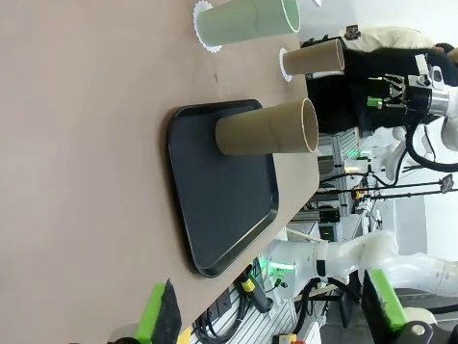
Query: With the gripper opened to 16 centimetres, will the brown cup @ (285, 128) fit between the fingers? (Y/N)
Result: Y
